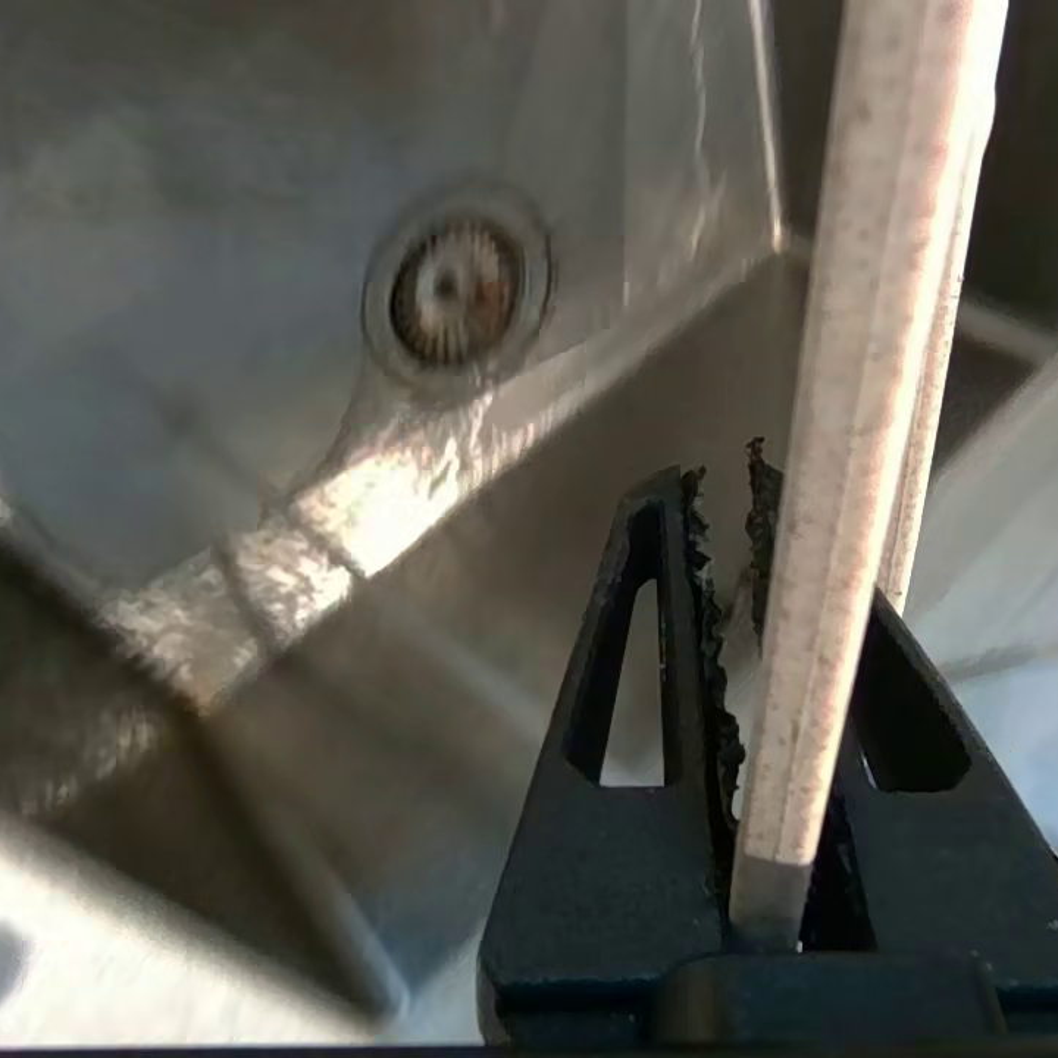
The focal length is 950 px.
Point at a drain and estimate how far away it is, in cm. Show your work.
Pixel: (460, 266)
Opposite edges: (455, 194), (455, 387)
Size in pixels = 387 - 194 = 193 px
Actual size ≈ 10.1 cm
Depth = focal length × actual size / size in pixels = 950 × 10.1 / 193 = 49.7 cm
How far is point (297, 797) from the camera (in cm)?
46.1
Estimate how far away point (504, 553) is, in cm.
52.6
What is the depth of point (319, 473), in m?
0.48
